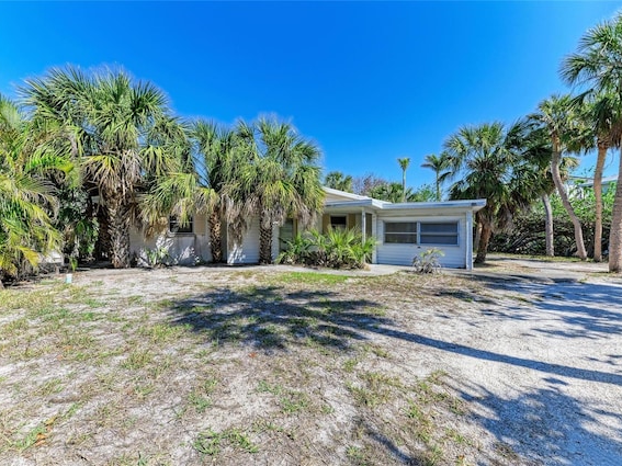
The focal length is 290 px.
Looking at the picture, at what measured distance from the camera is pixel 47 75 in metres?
7.93

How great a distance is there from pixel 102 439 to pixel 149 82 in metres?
9.96

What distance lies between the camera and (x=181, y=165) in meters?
9.81

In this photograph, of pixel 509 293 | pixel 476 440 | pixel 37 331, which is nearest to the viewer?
pixel 476 440

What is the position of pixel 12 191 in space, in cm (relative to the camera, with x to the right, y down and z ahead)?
(-599, -83, 558)

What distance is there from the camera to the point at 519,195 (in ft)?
38.4

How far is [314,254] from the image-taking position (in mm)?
11340

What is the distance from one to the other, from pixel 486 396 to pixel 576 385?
3.26ft

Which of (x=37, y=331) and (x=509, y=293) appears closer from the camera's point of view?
(x=37, y=331)

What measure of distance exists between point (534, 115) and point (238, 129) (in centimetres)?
1227

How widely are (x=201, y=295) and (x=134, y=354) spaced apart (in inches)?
115

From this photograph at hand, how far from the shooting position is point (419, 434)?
2083mm

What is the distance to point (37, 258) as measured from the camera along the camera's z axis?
6149 millimetres

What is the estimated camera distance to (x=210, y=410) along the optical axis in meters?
2.26

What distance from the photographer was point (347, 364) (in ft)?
10.3

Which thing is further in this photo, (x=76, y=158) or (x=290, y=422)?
(x=76, y=158)

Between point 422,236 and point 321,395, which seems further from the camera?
point 422,236

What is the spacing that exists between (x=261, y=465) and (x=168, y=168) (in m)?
9.28

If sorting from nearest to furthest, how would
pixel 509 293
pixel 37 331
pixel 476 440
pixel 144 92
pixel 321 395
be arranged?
pixel 476 440 < pixel 321 395 < pixel 37 331 < pixel 509 293 < pixel 144 92

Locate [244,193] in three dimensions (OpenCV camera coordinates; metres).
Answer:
(-2.38, -1.39, 10.13)

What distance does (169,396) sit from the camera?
242 cm

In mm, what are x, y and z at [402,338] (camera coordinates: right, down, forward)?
(1218, 1422, 3957)

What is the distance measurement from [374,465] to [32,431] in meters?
2.32
